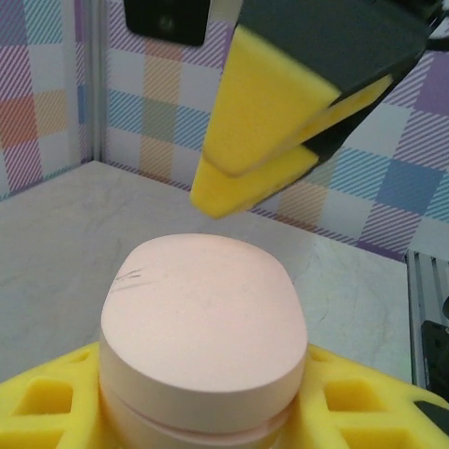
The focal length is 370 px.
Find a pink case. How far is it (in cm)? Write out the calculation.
Pixel: (202, 322)
Edges: (101, 347), (304, 322)
Apparent size = √((304 − 101)² + (347 − 322)²) = 205 px
Physical size ≈ 3.6 cm
Depth = focal length × physical size / apparent size = 370 × 3.6 / 205 = 6.5 cm
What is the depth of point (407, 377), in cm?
44.6
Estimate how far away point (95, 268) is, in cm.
54.9
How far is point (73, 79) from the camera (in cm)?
80.1
